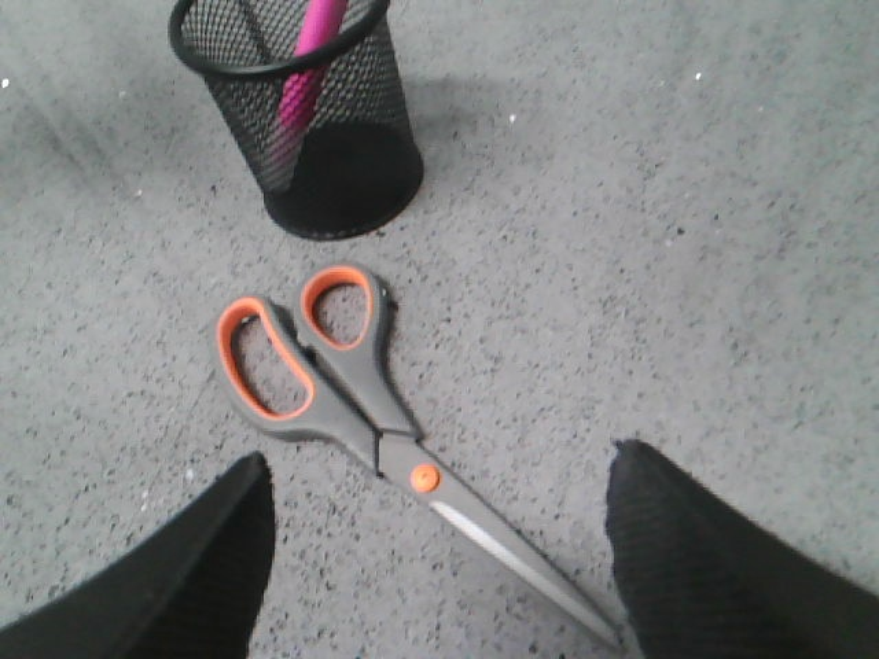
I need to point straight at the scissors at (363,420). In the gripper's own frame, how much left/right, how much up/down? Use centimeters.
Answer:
3.0 centimeters to the left, 5.7 centimeters down
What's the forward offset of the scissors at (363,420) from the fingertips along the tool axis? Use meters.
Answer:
0.128 meters
